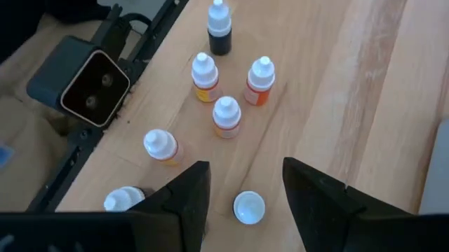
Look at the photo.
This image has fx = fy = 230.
How far forward until the jaws are level with the small white-capped red dropper bottle at pixel (226,114) (m)? Round it. Approx. 0.03 m
For the small white-capped red dropper bottle at pixel (226,114), what's the left/right correction for the gripper (m)? Round it. Left: 0.01 m
